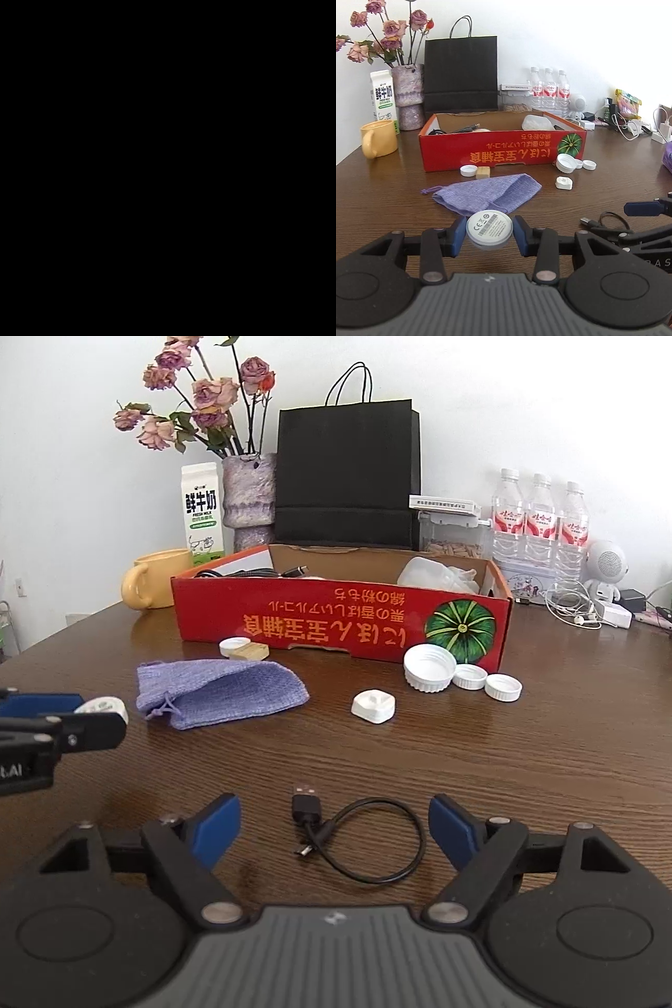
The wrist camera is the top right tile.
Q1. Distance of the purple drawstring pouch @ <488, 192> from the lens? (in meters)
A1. 0.243 m or so.

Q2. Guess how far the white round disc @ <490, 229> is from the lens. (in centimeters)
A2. Approximately 13.1 cm.

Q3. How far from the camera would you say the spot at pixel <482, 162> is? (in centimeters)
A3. The camera is 35.2 cm from the spot at pixel <482, 162>.

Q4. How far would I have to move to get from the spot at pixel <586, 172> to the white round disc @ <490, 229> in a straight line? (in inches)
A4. They're about 11.4 in apart.

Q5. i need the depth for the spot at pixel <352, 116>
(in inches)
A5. Approximately 25.1 in.

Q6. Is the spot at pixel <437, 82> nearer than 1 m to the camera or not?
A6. Yes.

